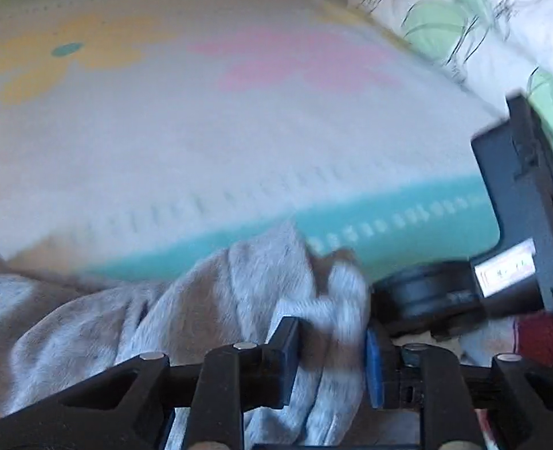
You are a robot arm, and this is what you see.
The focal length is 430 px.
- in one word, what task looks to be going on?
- folding, maybe
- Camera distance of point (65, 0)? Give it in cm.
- 69.7 cm.
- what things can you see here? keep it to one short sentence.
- a grey cloth, black gripper parts, a black piece with a white label, and fabric with a flower pattern.
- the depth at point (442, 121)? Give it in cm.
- 53.6 cm.
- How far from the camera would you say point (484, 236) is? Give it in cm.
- 39.5 cm.
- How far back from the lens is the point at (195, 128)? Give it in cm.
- 45.6 cm.
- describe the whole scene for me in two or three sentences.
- a black gripper is at the bottom of the view, with a bunched-up grey cloth between its jaws. behind it is a pale fabric surface with yellow and pink flowers and a teal band. on the right there's a black piece with a white label, and some white fabric with a green leafy pattern in the top corner.
